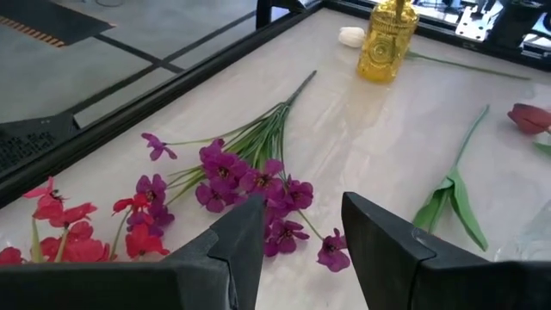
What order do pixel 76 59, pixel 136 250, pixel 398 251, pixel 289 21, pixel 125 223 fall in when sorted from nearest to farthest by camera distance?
pixel 398 251, pixel 136 250, pixel 125 223, pixel 289 21, pixel 76 59

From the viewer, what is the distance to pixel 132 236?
0.219 meters

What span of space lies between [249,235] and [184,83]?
348 millimetres

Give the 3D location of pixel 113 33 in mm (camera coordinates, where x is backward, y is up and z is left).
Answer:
(-2381, 1076, 1423)

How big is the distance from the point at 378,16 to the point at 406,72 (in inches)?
4.92

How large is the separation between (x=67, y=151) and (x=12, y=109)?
192.1cm

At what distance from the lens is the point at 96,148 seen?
0.299 m

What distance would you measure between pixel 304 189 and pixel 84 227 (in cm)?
17.6

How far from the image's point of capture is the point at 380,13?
0.376 m

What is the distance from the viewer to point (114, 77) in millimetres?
1927

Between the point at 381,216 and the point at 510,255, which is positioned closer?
the point at 381,216

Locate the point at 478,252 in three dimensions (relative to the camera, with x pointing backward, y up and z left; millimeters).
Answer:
(-250, -86, -181)

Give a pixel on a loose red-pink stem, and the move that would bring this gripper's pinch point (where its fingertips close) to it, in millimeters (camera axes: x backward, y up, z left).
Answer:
[65,232], offset (-85, -34, 161)

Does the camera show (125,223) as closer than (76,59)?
Yes

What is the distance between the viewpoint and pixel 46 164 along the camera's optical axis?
266 millimetres

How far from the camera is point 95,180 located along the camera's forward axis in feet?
0.896

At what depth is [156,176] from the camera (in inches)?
9.50

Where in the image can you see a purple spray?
[250,179]

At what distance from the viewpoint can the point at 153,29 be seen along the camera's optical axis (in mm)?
2490
